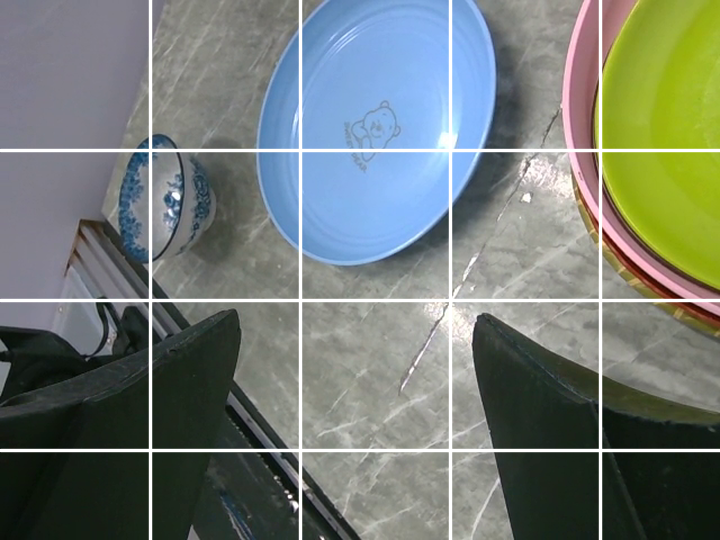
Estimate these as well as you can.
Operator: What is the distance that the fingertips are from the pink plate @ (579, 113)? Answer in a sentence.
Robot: From the end effector fingertips to the pink plate @ (579, 113) it is 14.0 centimeters.
